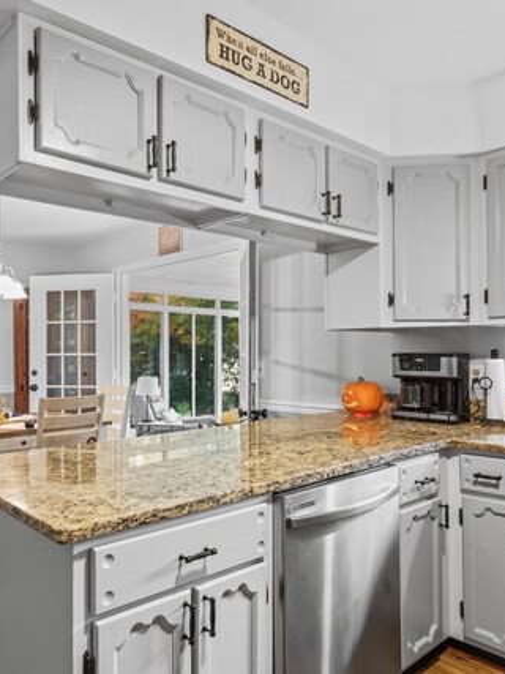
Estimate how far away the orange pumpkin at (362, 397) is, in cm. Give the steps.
Endpoints: (340, 397), (384, 397)
Physical span ≈ 23.5 cm
Apparent span = 384 − 340 = 44 px
Focal length ≈ 550 px
Distance = focal length × physical span ÷ apparent span = 550 × 23.5 ÷ 44 = 293.8 cm
